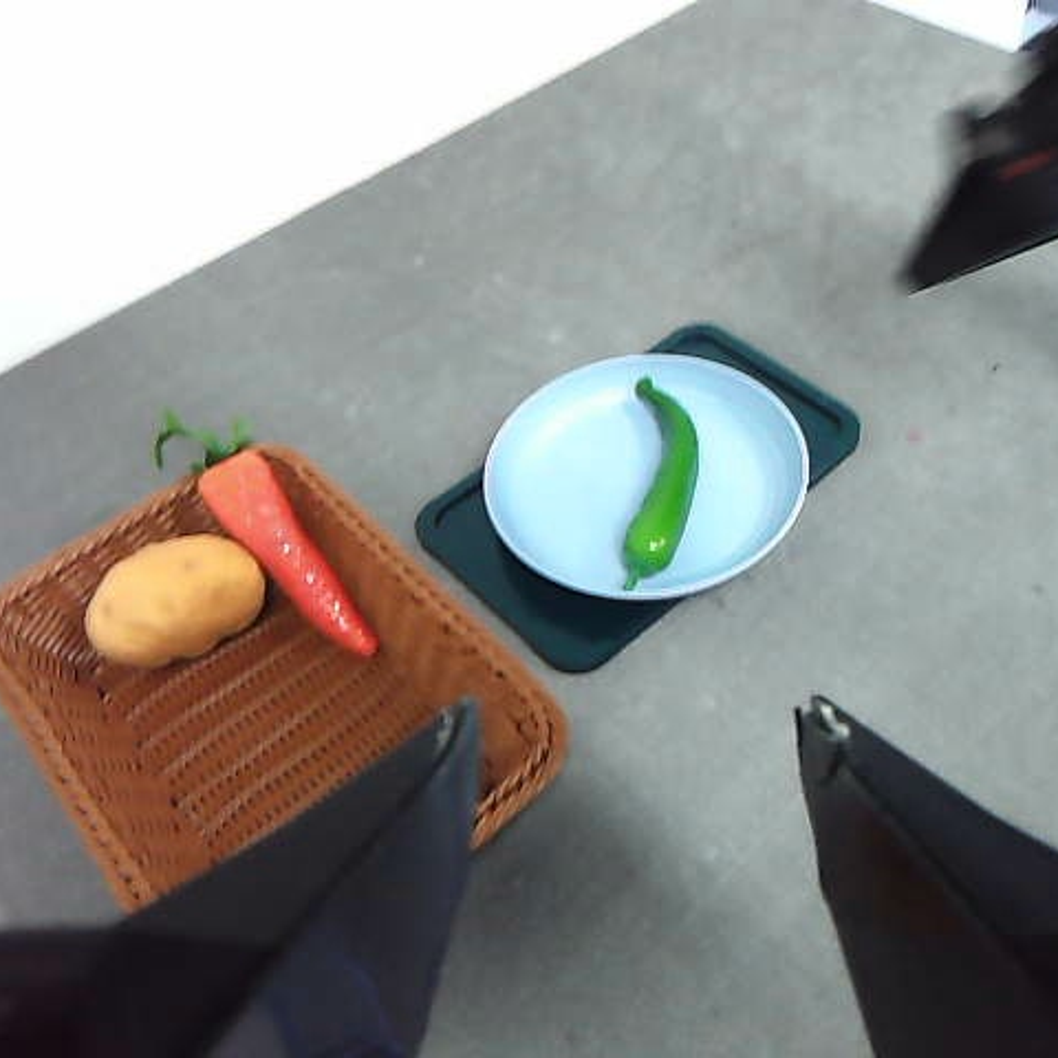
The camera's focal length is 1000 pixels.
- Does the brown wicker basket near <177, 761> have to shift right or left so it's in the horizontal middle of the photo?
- Right.
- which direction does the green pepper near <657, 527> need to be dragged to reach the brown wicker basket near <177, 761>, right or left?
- Left.
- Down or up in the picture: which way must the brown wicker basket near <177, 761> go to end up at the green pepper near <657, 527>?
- Up.
